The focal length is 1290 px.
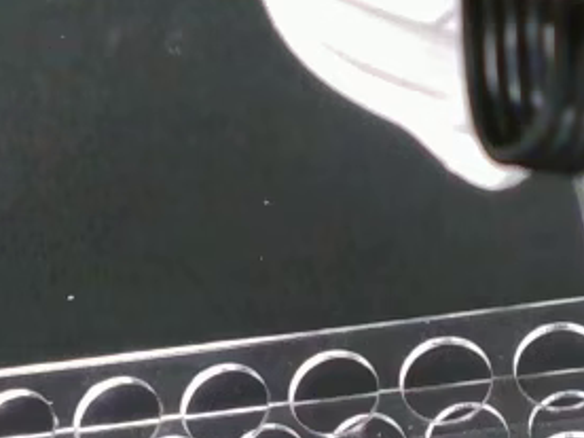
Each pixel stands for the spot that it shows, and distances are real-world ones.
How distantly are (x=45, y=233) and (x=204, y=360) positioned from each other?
126 mm

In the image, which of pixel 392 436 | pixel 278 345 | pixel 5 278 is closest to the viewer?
pixel 278 345

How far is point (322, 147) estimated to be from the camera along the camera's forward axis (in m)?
0.383

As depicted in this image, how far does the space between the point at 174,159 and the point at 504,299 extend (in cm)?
11.1

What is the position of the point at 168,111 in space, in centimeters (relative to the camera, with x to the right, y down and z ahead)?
(-3.7, -3.3, 40.3)

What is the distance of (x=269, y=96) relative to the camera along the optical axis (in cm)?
39.7

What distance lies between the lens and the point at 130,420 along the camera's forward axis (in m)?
0.336

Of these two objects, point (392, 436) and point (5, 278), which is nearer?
point (392, 436)

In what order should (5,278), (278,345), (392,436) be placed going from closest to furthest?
(278,345)
(392,436)
(5,278)

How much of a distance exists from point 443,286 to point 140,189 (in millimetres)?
99

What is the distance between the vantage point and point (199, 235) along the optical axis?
1.237 ft

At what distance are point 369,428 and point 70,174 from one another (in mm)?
130

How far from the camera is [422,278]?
35.3 cm

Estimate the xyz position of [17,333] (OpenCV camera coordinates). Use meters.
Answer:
(-0.078, 0.033, 0.374)

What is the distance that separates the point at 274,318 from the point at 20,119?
11.4 centimetres

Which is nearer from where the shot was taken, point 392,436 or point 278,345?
point 278,345

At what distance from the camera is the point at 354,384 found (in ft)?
1.106

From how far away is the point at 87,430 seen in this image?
33.4cm

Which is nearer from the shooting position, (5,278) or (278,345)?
(278,345)

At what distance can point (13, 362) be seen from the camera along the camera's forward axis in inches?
14.55

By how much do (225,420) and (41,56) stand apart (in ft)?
0.495

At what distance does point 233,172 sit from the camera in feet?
1.266

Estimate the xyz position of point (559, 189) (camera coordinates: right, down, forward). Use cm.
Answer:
(7.4, -0.8, 35.7)
